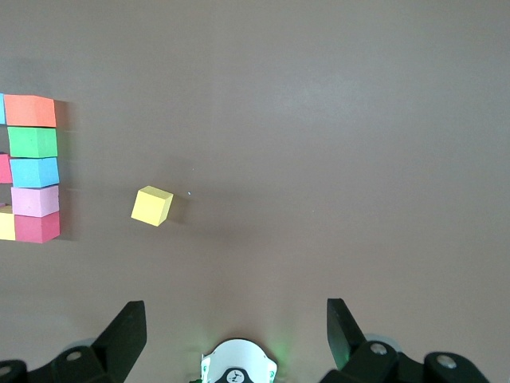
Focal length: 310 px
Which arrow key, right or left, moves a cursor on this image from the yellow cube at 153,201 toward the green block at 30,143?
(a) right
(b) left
(b)
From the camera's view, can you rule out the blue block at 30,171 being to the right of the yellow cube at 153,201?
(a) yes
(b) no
(a)
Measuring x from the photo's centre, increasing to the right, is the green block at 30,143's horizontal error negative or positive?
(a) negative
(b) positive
(a)
